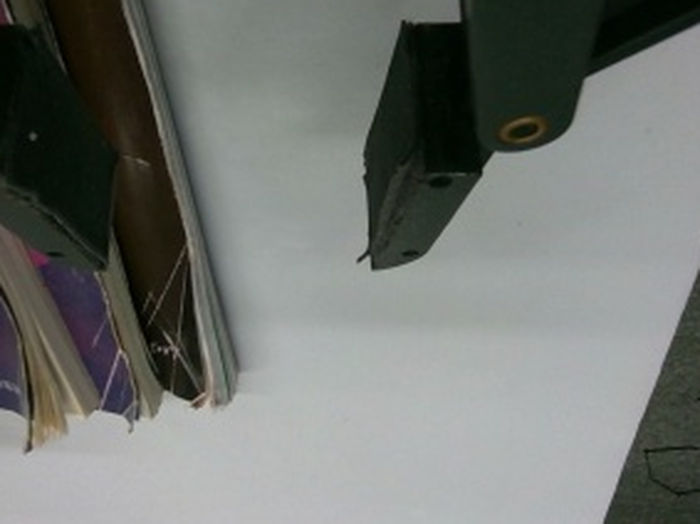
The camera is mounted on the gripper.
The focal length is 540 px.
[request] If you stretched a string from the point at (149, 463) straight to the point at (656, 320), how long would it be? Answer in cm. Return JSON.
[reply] {"value_cm": 19.2}
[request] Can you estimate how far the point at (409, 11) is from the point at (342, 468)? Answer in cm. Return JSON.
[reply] {"value_cm": 16.0}
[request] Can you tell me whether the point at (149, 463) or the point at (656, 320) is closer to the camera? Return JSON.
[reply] {"value": "point at (656, 320)"}
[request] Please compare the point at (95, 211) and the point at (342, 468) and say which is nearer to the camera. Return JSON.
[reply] {"value": "point at (95, 211)"}
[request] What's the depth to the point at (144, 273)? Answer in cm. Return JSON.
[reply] {"value_cm": 14.9}
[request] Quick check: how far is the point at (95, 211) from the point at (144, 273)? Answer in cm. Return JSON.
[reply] {"value_cm": 7.1}
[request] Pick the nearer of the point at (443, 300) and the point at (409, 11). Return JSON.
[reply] {"value": "point at (409, 11)"}
